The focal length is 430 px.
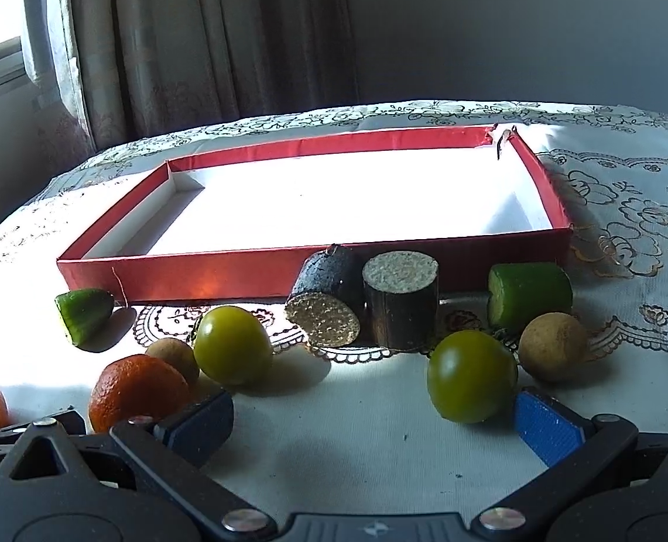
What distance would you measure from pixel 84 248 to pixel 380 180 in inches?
9.16

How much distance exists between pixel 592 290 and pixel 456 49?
112.5cm

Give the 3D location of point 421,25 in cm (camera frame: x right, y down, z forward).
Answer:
(23.5, -71.1, 110.3)

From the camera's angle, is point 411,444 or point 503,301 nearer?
point 411,444

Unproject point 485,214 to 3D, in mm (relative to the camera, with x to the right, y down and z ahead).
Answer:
(103, -40, 287)

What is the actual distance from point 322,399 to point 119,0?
81.6 cm

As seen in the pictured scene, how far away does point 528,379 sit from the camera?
0.165m

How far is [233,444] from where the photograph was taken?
0.162 meters

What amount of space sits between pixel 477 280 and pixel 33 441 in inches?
7.70

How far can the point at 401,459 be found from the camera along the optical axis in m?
0.146

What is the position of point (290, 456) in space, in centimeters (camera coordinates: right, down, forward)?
(-1.7, 7.0, 15.5)

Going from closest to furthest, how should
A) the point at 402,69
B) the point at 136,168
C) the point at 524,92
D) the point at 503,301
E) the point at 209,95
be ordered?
the point at 503,301 → the point at 136,168 → the point at 209,95 → the point at 524,92 → the point at 402,69

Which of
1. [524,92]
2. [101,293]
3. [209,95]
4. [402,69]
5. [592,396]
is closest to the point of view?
[592,396]

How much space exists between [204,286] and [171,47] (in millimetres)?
726

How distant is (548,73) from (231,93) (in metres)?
0.849

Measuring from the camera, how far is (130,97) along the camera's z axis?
2.372 feet

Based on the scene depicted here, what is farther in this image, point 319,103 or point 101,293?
point 319,103

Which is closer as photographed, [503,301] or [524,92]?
[503,301]

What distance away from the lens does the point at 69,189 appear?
0.522m

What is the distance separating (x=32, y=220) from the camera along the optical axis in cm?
44.9

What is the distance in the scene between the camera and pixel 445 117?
514mm

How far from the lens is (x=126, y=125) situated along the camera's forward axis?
740 mm

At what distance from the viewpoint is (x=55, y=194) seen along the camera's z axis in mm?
531
